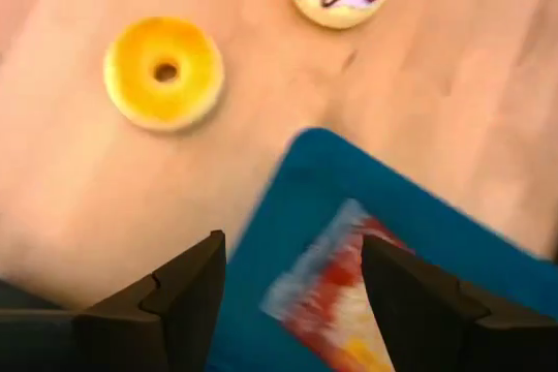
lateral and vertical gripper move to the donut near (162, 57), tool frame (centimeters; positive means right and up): [-8.2, 6.3]
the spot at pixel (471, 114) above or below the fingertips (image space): above
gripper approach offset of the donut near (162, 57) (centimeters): 16.0
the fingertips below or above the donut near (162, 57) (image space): below
